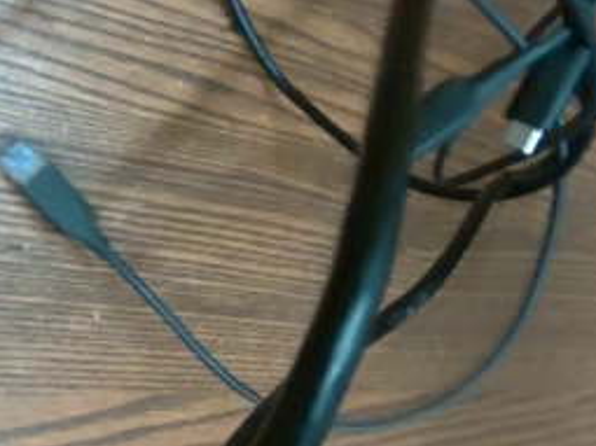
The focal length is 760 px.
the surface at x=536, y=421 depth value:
46.0cm
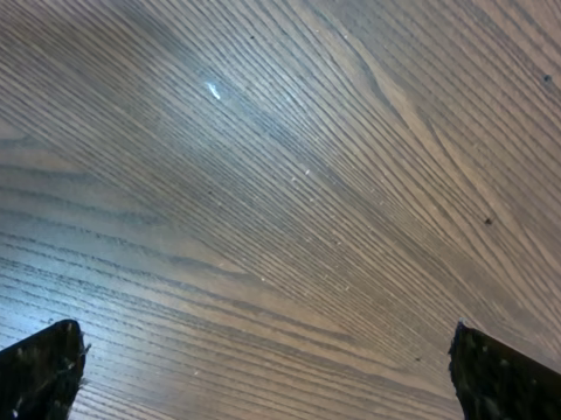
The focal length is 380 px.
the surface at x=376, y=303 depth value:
30.3cm
